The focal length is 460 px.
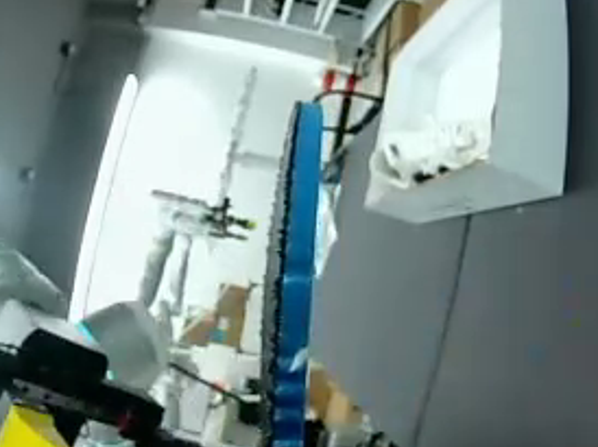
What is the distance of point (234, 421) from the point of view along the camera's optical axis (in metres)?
4.205

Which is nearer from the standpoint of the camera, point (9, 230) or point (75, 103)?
point (9, 230)

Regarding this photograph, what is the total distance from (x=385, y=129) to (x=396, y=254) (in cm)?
23.7

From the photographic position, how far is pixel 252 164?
413.2cm

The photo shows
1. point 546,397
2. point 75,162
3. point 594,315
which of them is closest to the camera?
point 594,315

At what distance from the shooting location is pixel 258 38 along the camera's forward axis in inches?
195.41

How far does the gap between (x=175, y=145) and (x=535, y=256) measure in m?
4.806

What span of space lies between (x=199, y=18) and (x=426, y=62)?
4.807 m

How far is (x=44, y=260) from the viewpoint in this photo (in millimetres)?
4400

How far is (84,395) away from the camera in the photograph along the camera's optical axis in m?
0.233

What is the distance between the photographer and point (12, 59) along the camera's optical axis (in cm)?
341.9

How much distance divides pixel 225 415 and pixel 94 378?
14.406 ft

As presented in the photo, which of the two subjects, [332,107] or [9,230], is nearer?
[9,230]

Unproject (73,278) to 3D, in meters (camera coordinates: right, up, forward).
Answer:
(-2.372, -0.507, 4.438)

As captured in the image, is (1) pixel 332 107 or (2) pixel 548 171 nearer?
(2) pixel 548 171

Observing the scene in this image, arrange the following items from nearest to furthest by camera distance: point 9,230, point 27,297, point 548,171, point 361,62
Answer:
point 27,297
point 548,171
point 9,230
point 361,62

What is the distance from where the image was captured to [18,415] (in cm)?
13.5

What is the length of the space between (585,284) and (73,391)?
0.415 meters

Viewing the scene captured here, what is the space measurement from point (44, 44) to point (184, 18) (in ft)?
5.296

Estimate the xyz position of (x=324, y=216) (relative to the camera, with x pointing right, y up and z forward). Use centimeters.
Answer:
(8.0, 2.2, 148.6)

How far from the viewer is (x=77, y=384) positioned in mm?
233

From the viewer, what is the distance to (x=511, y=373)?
1.417 ft

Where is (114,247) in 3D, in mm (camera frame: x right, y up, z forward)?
(-1976, -212, 4702)
